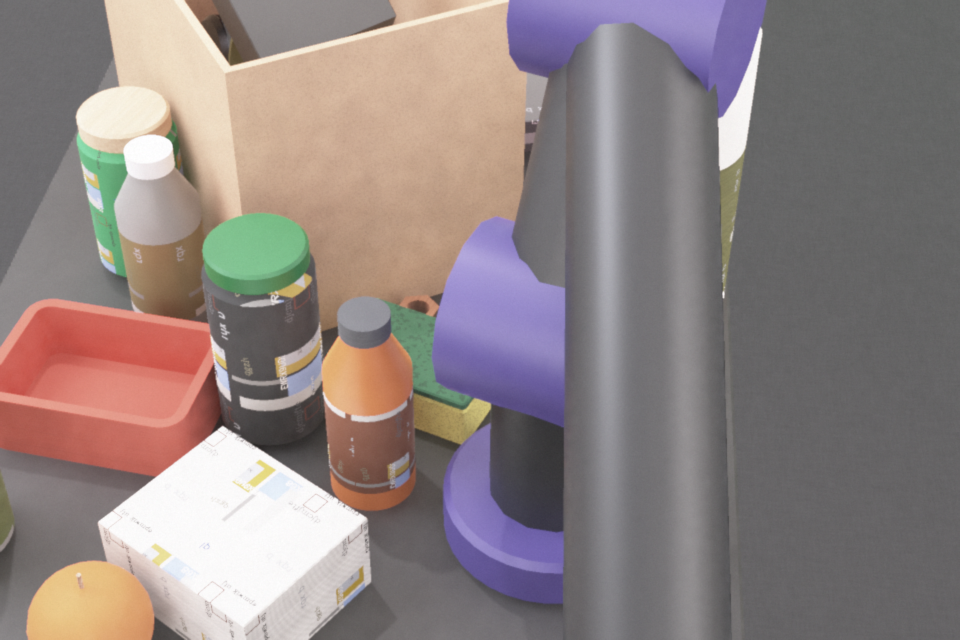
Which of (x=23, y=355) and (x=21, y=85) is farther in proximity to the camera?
(x=21, y=85)

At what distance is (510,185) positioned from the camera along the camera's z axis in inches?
41.72

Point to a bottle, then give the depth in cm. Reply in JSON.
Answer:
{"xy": [369, 409], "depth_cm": 88.3}

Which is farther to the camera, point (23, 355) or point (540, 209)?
point (23, 355)

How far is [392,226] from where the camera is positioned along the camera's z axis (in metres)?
1.033

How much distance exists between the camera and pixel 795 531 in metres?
1.905

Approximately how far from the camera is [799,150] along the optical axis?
250.8 centimetres

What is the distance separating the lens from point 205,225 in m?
1.081

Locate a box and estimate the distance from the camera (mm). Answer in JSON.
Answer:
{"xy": [239, 546], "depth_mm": 846}

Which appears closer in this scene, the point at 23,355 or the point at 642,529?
the point at 642,529

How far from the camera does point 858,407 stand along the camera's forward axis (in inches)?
81.38

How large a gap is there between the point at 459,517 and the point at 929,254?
5.210ft

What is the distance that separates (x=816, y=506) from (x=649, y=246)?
4.265 ft

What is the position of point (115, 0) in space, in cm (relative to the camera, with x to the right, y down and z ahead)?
(-26.6, -23.3, 113.3)

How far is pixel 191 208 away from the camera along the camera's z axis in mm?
1002

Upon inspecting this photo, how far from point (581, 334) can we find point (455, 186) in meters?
0.342

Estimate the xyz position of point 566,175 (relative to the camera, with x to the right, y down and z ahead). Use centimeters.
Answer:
(4.2, -7.1, 75.8)

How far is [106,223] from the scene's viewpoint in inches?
41.99

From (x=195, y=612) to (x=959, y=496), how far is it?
1346mm
